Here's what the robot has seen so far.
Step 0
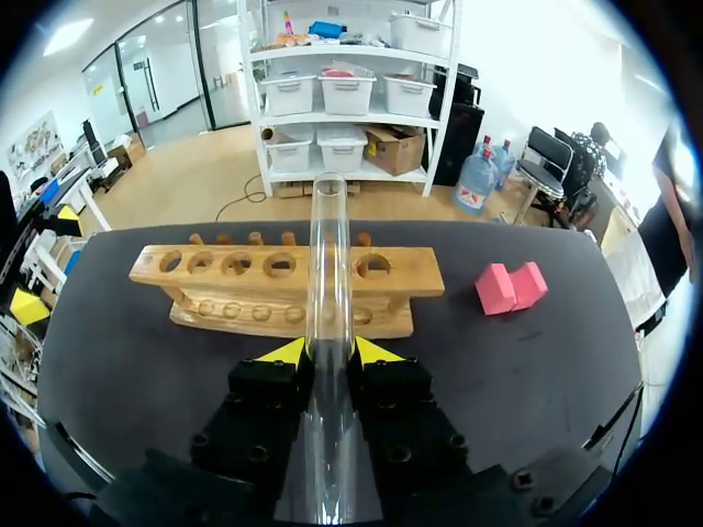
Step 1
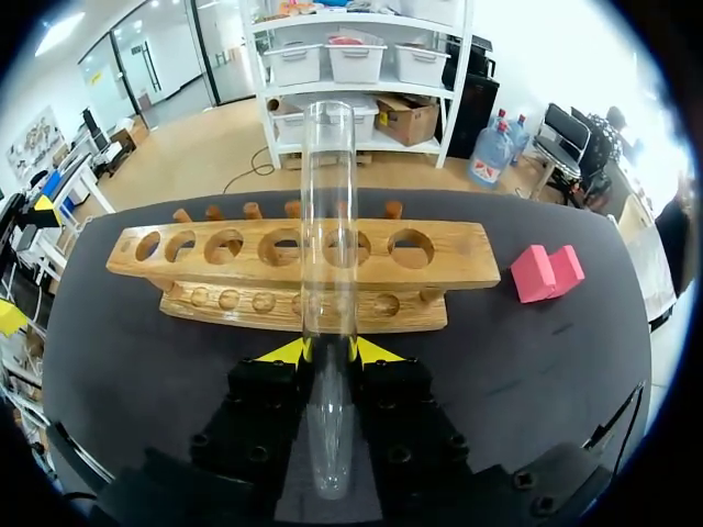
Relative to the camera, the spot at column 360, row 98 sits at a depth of 48.5 in.
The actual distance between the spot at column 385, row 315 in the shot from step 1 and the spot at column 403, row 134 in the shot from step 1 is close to 55.6 in.
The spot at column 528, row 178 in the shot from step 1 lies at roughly 56.9 in from the camera.
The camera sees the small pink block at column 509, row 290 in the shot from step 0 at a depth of 7.3 in.
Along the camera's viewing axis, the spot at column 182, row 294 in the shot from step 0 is 7.4 in out.
